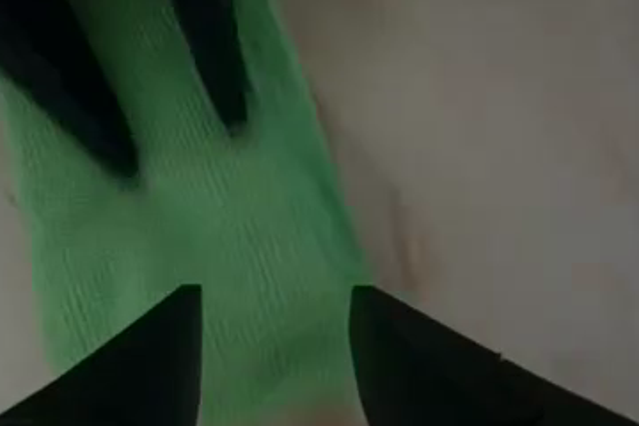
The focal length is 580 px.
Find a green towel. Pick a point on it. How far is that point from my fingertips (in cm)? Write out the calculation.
Where the fingertips would meet: pixel (288, 319), depth ≈ 11.0 cm
Green towel: pixel (228, 222), depth ≈ 16.7 cm
Forward = object depth − fingertip depth = 16.7 − 11.0 = 5.7 cm
Right of the fingertips ≈ -1.2 cm
Down from the fingertips ≈ -1.8 cm
Distance = √(forward² + right² + down²) = √(5.7² + (-1.2)² + (-1.8)²) = 6.1 cm
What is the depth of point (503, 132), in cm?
15.5
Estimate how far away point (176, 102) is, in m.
0.17
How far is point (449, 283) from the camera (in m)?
0.15
